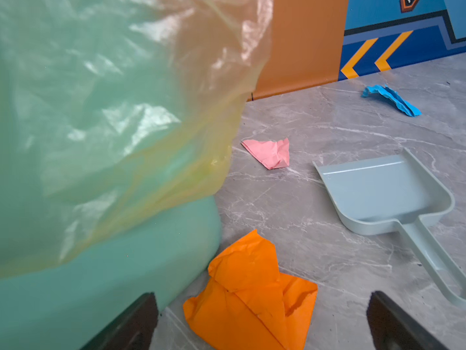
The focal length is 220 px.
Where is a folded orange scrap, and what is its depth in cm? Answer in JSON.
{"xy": [252, 310], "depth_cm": 18.1}
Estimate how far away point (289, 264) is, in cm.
22.5
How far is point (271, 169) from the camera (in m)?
0.315
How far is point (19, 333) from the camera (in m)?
0.116
